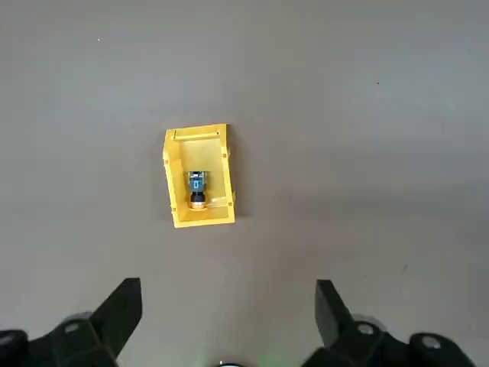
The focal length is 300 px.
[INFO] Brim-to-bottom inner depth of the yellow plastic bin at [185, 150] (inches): 3.0
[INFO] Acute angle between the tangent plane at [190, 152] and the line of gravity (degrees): 89
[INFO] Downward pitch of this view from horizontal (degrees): 78
